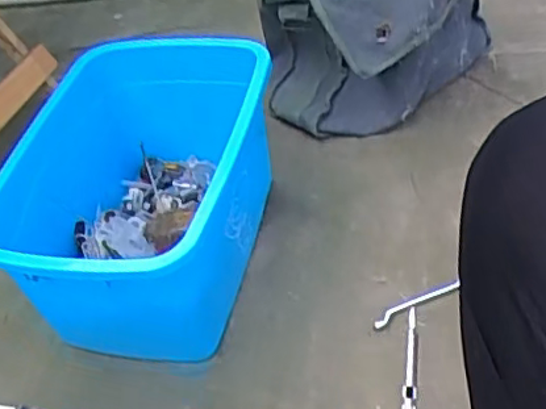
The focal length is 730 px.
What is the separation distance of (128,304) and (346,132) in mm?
473

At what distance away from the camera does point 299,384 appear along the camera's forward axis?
818 millimetres

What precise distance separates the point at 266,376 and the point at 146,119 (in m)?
0.407

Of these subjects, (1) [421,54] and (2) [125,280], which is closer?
(2) [125,280]

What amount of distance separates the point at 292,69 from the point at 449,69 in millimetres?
238

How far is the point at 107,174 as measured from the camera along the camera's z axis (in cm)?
106.5

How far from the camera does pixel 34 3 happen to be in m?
1.574

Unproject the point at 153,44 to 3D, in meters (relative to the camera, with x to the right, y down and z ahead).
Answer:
(-0.158, -0.211, 0.960)

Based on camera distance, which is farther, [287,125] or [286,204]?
[287,125]

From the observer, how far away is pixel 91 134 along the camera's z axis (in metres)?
1.026

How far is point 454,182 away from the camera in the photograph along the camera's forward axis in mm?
962

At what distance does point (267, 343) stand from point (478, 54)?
1.884 ft

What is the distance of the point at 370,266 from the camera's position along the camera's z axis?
3.021 feet

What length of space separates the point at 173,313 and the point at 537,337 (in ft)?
1.581

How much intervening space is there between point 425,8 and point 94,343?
0.572 m

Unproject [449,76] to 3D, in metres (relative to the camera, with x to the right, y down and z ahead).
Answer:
(0.264, -0.191, 1.118)

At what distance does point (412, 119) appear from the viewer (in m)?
1.080

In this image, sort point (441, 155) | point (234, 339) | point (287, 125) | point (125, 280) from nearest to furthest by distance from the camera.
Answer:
point (125, 280)
point (234, 339)
point (441, 155)
point (287, 125)

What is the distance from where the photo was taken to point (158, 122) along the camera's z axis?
1.028 meters

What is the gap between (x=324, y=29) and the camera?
103.6 cm

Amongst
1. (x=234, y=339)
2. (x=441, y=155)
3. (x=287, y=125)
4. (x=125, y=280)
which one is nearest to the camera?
(x=125, y=280)

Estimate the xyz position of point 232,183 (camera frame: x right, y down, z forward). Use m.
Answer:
(-0.048, -0.025, 0.870)

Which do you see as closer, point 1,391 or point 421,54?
point 1,391
